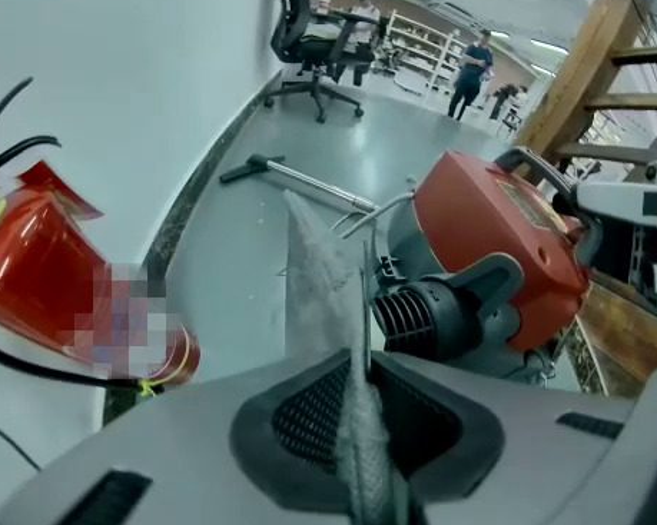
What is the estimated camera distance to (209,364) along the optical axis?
16.48 inches

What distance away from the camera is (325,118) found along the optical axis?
1.171 meters

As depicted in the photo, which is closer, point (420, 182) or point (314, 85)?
point (420, 182)

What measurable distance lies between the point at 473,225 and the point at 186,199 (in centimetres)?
70.1

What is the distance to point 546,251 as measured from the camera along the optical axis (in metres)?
0.109

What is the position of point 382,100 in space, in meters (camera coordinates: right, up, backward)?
(0.512, 1.655, -1.815)

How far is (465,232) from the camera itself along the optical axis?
143 millimetres

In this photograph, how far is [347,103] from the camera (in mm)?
1492

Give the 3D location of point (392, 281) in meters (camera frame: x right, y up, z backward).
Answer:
(0.063, -0.019, -0.205)

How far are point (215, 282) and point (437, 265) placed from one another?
514 millimetres

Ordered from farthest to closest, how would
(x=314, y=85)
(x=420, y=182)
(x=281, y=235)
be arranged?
(x=314, y=85) → (x=420, y=182) → (x=281, y=235)

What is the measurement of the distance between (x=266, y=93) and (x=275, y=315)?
55.33 inches

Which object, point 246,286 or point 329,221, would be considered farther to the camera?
point 329,221

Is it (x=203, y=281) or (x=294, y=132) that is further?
(x=294, y=132)

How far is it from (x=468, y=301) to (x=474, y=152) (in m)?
2.131

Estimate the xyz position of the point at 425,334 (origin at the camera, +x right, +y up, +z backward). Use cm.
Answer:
(5.7, -4.4, -11.8)

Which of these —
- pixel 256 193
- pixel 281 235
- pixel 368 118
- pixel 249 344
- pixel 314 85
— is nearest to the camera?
pixel 249 344

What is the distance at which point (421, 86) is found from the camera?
12.603 ft

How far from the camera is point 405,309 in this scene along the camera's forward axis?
125 millimetres

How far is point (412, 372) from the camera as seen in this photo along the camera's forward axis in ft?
0.278

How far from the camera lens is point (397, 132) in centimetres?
133.4

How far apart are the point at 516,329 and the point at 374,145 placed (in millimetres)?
1234

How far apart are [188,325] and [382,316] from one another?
0.495m
